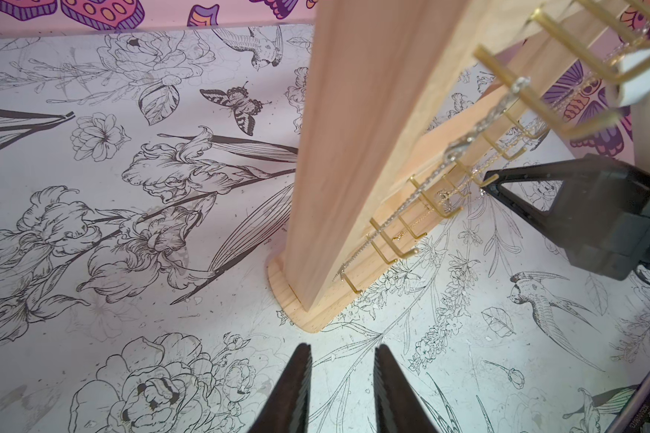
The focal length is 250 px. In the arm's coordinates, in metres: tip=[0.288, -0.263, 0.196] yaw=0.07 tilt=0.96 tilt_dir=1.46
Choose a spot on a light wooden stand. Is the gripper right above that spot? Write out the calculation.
Light wooden stand: at (392, 48)
Spot straight below the gripper: (299, 355)
Error right in the image: about -0.005 m (measured parallel to the ground, though from here the point appears right of the landing spot)
Error up in the image: about 0.066 m
Image right, in the arm's axes = (cos(yaw), sin(yaw)) = (cos(0.07), sin(0.07)) = (0.998, 0.070)
Image up, in the arm's axes = (-sin(yaw), cos(yaw)) = (-0.070, 0.998)
Move = error right * image right + error up * image up = -0.005 * (0.998, 0.070) + 0.066 * (-0.070, 0.998) = (-0.010, 0.066) m
Target = tip + move = (0.288, -0.263) + (-0.010, 0.066) = (0.278, -0.197) m
Length of the move = sqrt((-0.010)^2 + 0.066^2) = 0.067 m
Lined up (within 0.02 m)? 0.067 >= 0.02, so no
